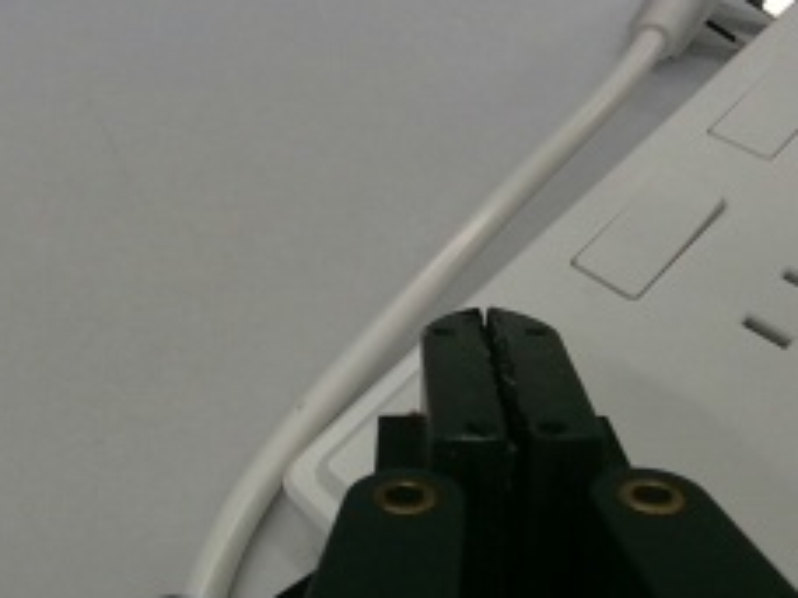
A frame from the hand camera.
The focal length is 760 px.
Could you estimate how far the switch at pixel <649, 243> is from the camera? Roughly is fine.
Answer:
0.14 m.
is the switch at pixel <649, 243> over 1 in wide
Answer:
no
